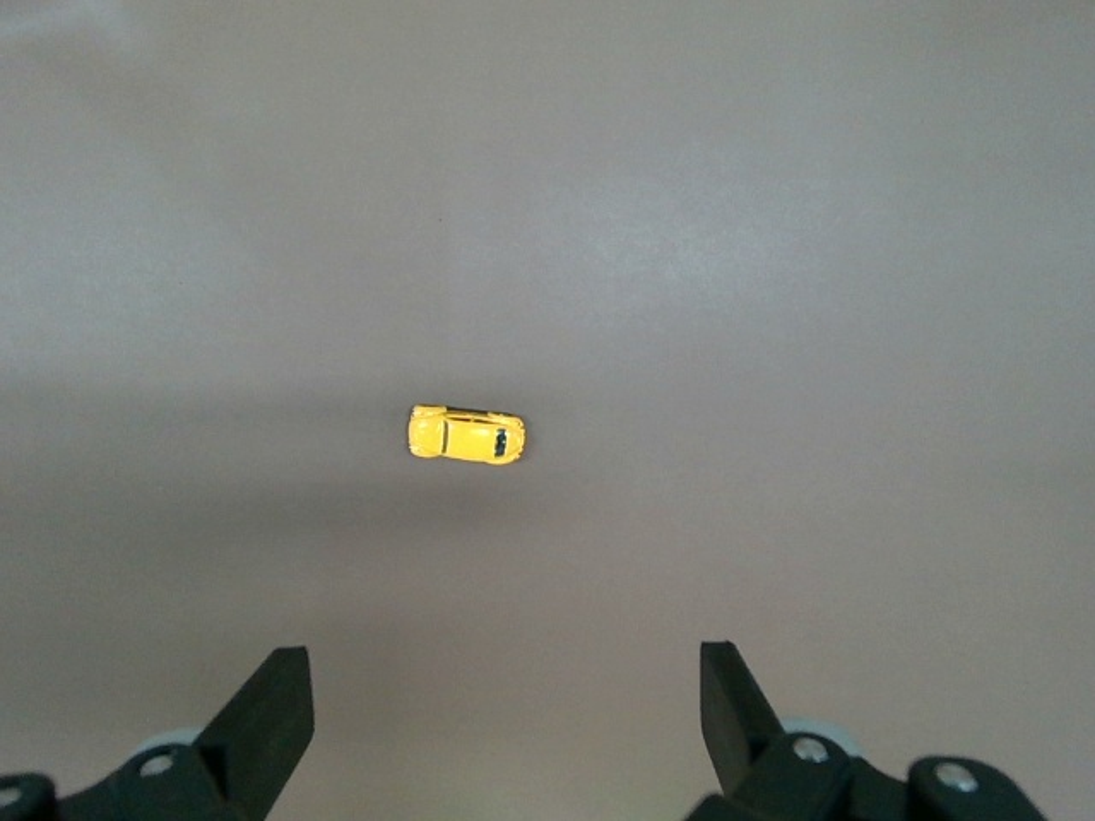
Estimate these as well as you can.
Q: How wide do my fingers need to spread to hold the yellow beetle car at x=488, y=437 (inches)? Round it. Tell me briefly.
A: To grasp the yellow beetle car at x=488, y=437, the gripper must open about 2in.
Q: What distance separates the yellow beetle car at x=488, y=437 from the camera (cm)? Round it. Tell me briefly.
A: In this image, the depth of the yellow beetle car at x=488, y=437 is roughly 58cm.
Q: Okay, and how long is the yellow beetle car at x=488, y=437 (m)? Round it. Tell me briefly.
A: Tip to tip, the yellow beetle car at x=488, y=437 measures about 0.10m.
